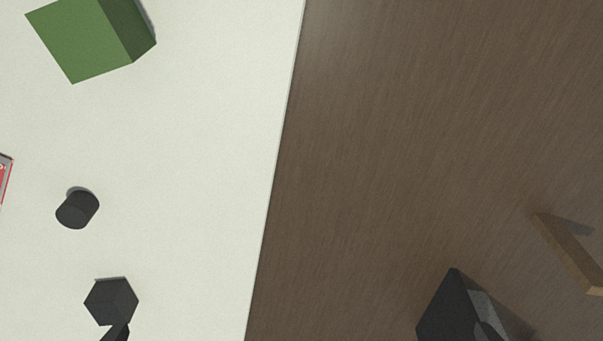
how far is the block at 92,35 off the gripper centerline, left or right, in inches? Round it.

left: 6 inches

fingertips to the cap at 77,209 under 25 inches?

yes

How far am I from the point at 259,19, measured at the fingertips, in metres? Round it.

0.29 metres

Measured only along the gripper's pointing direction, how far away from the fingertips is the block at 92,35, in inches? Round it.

9 inches

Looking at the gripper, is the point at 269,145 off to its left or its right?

left

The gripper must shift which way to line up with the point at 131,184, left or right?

left

